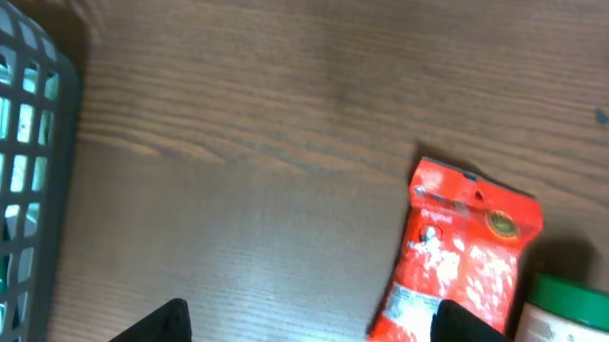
**Question:** Is the pouch on the left or right of the gripper as seen in the photo?
**Answer:** right

**Question:** How far does the camera sit from the pouch in cm? Leave out the unit.
**Answer:** 28.8

